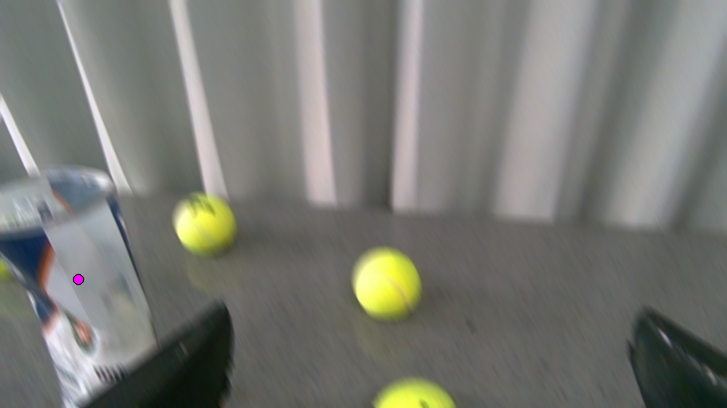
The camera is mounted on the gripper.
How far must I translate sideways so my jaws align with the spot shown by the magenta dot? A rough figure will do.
18 centimetres left.
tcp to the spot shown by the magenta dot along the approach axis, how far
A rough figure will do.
13 centimetres.
